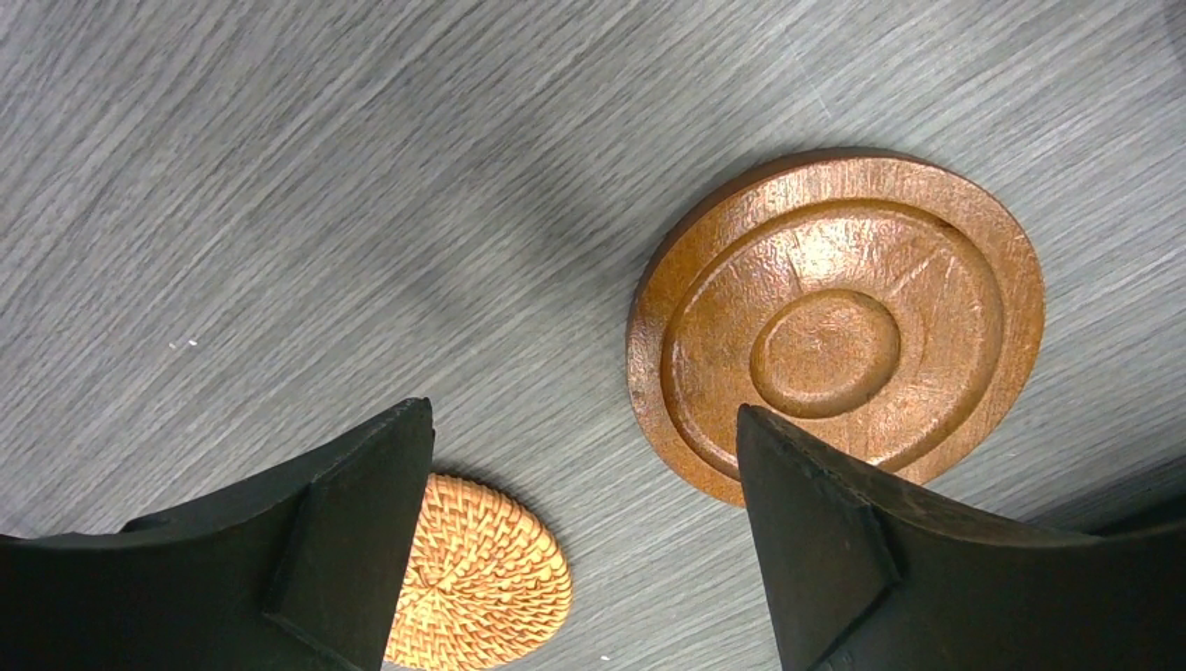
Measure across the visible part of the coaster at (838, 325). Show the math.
Real size ≈ 10.5 cm
Opposite edges: (628, 347), (1043, 295)
Apparent size = √((1043 − 628)² + (347 − 295)²) = 418 px
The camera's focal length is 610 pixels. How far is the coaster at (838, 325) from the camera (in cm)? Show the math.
Distance from the camera = focal length × real size / apparent size = 610 × 10.5 / 418 = 15.3 cm
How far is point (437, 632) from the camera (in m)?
0.226
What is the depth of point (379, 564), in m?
0.113
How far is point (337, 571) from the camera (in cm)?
9.5
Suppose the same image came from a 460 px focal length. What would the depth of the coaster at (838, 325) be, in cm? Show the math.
Distance from the camera = focal length × real size / apparent size = 460 × 10.5 / 418 = 11.6 cm
